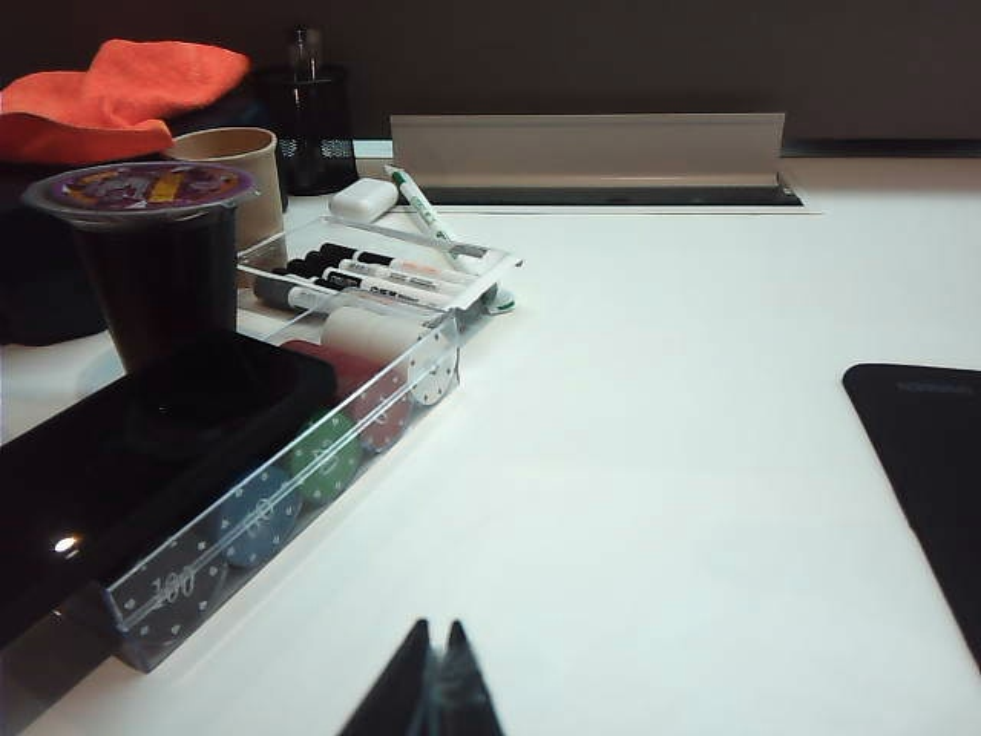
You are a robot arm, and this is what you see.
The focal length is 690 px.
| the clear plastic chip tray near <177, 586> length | 19.8 centimeters |
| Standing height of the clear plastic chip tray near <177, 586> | 3.9 centimeters |
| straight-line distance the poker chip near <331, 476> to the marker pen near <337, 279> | 18.6 centimeters |
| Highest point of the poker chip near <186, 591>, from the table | 3.8 centimeters |
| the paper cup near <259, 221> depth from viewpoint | 46.1 centimeters |
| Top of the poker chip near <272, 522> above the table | 3.7 centimeters |
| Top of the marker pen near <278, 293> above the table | 4.1 centimeters |
